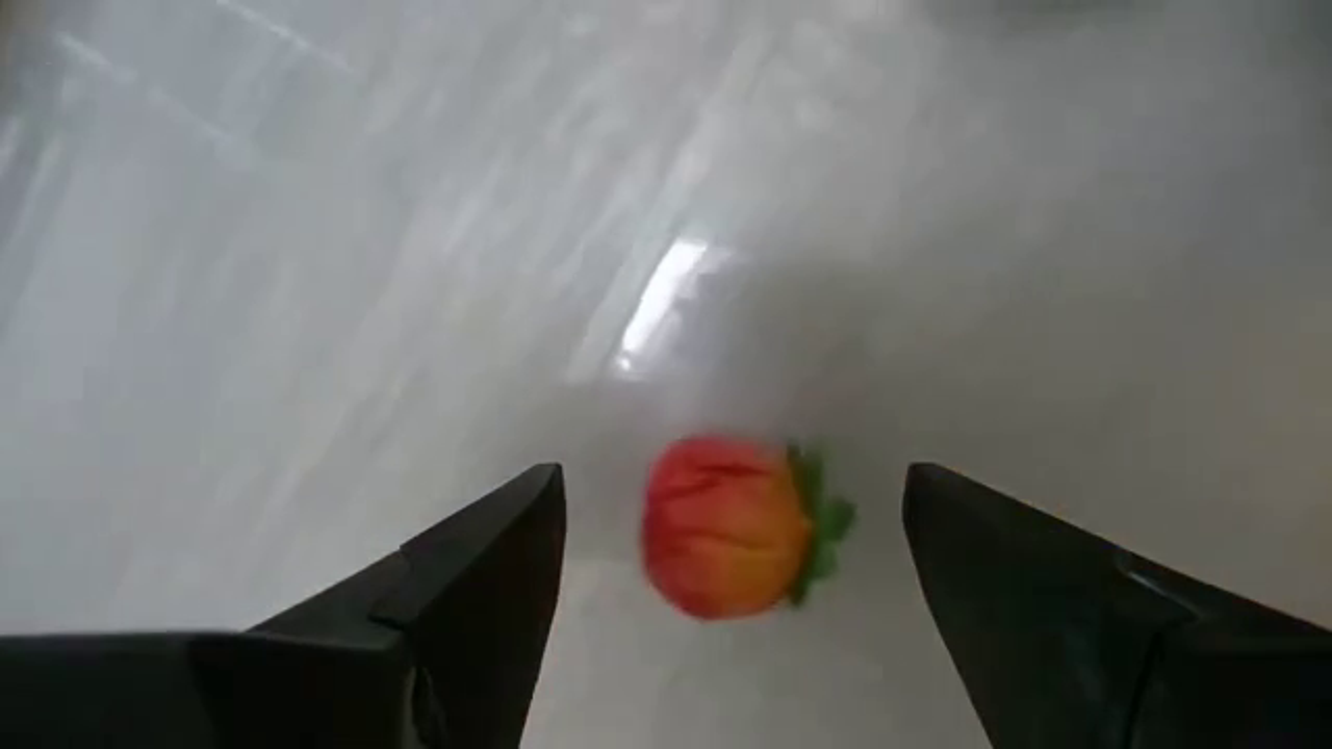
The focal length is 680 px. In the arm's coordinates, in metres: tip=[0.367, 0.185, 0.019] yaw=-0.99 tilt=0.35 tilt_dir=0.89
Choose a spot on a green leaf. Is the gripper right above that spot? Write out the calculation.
Green leaf: at (829, 519)
Where the gripper would land: (735, 488)
Gap right in the image ≈ 0.018 m
Gap up in the image ≈ -0.009 m
Image right, in the arm's axes = (cos(yaw), sin(yaw)) = (cos(-0.99), sin(-0.99)) = (0.549, -0.836)
Image up, in the arm's axes = (-sin(yaw), cos(yaw)) = (0.836, 0.549)
Move = gap right × image right + gap up × image up = 0.018 × (0.549, -0.836) + (-0.009) × (0.836, 0.549) = (0.002, -0.020) m
Target = tip + move = (0.367, 0.185) + (0.002, -0.020) = (0.369, 0.165) m
Length of the move = √(0.002² + (-0.020)²) = 0.02010 m
Lined up (within 0.02 m)? 0.02010 ≥ 0.02, so no
